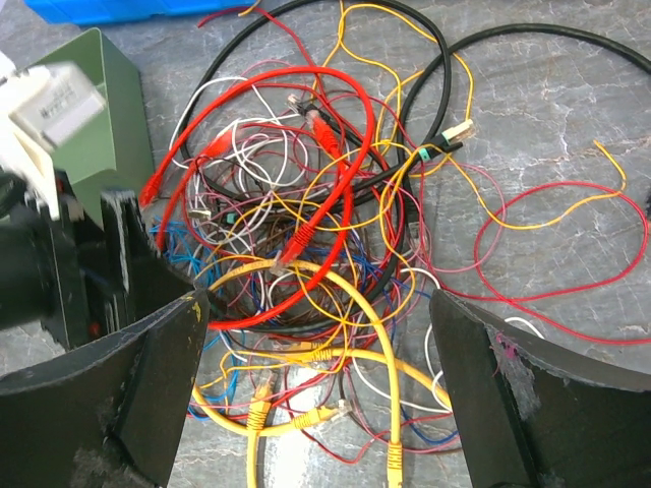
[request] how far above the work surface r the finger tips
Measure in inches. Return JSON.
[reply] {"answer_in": 6.3}
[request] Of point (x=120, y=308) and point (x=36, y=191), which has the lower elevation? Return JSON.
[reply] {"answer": "point (x=120, y=308)"}
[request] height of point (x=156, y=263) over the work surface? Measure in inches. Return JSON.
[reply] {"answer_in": 4.8}
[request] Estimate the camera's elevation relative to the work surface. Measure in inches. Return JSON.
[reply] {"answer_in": 11.9}
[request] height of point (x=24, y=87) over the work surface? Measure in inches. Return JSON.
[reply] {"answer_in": 7.8}
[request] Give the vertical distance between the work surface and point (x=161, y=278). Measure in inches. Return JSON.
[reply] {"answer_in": 4.4}
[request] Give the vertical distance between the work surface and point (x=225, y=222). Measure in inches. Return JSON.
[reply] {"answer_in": 0.7}
